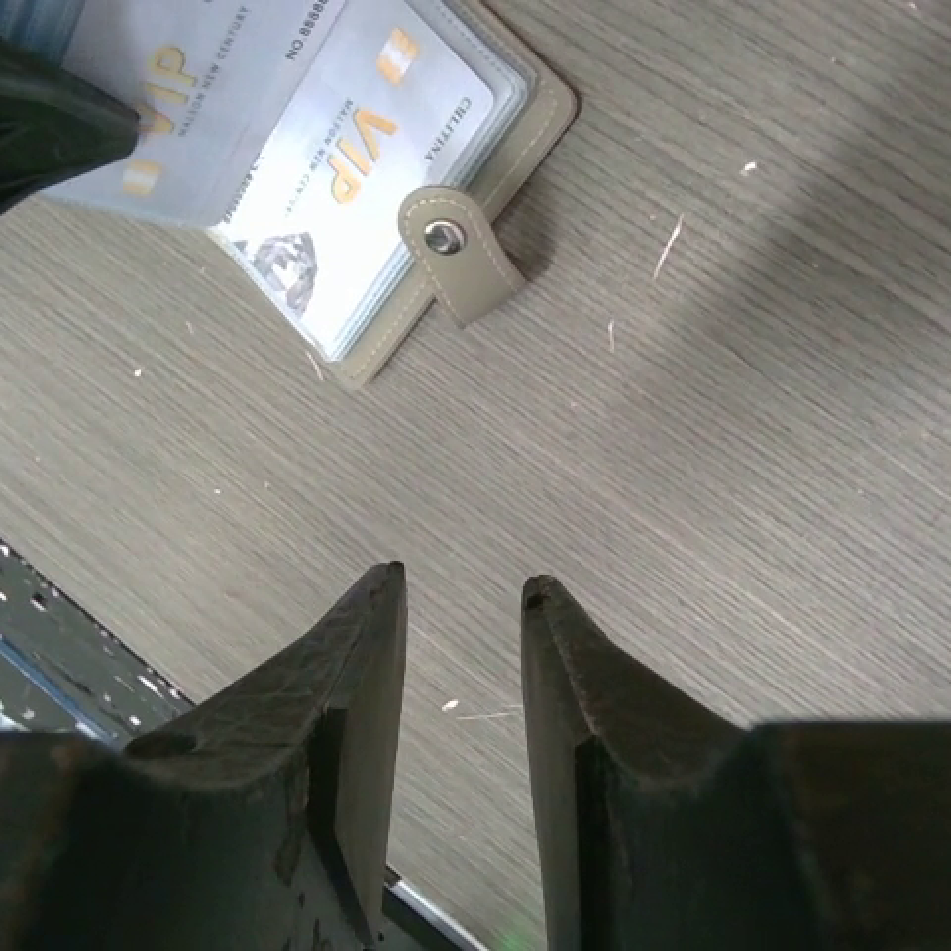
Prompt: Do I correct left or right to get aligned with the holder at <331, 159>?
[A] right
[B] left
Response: [B] left

